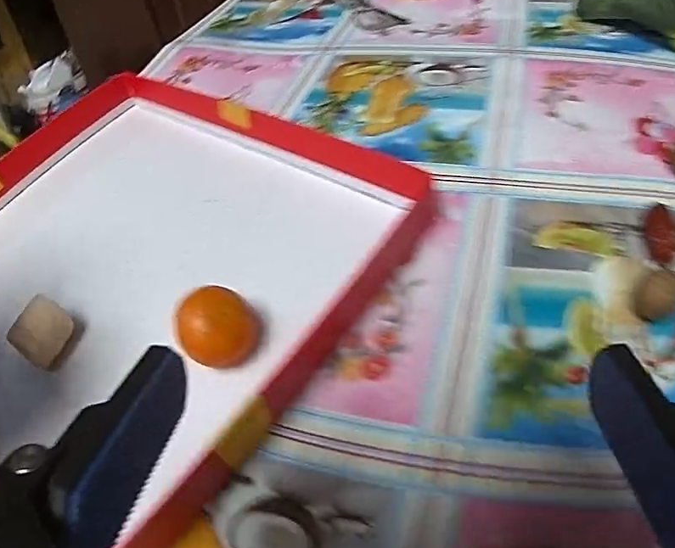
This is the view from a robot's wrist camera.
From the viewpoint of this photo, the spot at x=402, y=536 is 15.2 centimeters away.
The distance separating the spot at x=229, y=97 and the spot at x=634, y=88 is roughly 27.6 centimeters.
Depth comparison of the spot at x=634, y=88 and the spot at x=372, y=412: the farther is the spot at x=634, y=88.
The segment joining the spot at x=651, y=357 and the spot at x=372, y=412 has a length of 10.7 centimeters.
